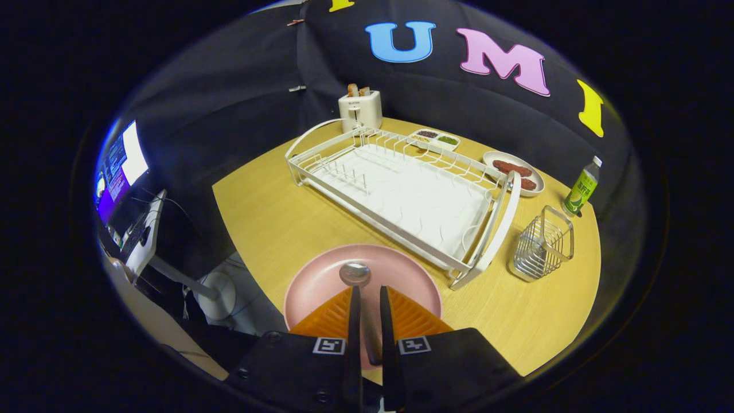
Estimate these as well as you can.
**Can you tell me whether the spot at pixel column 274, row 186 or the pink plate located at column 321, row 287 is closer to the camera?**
the pink plate located at column 321, row 287

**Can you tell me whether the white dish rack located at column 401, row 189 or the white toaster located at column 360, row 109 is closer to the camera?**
the white dish rack

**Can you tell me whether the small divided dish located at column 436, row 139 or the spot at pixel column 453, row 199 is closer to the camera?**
the spot at pixel column 453, row 199

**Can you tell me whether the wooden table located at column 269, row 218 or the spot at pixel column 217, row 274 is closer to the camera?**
the wooden table located at column 269, row 218

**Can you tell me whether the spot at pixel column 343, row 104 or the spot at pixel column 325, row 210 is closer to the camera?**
the spot at pixel column 325, row 210

